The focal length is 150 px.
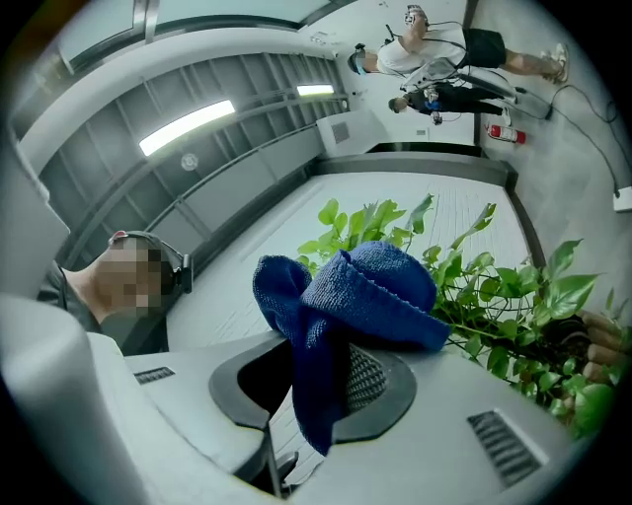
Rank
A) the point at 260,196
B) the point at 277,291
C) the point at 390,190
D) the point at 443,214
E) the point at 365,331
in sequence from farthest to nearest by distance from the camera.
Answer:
the point at 260,196 → the point at 390,190 → the point at 443,214 → the point at 277,291 → the point at 365,331

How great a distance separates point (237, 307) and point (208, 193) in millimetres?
1448

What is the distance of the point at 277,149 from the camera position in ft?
6.98

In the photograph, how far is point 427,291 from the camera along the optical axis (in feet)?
0.27

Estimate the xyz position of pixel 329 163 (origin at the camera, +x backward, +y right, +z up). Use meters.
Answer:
(-2.687, 0.269, 1.721)

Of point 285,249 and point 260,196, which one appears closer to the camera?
point 285,249

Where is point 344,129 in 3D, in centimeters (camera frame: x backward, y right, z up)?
(-268.3, 61.3, 261.2)

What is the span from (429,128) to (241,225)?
16.319 feet

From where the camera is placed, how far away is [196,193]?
1.49 meters

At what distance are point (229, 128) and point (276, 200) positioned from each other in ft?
4.92

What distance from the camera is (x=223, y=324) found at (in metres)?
1.18

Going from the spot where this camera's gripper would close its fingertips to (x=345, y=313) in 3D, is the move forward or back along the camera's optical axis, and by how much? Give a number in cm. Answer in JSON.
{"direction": "back", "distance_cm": 3.0}

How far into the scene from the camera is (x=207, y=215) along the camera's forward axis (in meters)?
1.68

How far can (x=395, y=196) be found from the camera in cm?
161.7

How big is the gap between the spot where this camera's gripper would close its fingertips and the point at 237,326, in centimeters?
134.4

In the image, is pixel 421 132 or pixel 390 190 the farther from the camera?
pixel 421 132

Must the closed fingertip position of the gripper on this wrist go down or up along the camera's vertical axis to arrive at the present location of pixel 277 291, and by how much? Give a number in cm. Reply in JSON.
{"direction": "up", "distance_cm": 2.7}

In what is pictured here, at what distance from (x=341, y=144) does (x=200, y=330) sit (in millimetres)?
3827

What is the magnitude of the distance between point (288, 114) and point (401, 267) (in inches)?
142.95

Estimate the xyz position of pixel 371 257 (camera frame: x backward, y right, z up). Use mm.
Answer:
(-91, 35, -4)

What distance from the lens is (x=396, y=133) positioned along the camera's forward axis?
3.27 m

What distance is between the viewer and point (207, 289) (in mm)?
1671

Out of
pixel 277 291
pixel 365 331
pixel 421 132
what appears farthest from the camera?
pixel 421 132

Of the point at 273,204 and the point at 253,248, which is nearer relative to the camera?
the point at 253,248

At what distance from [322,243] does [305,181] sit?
2750 mm

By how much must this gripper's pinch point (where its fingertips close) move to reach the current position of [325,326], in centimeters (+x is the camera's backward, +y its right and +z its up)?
(2.6, 1.3, 1.0)

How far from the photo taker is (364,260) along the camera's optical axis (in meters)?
0.09
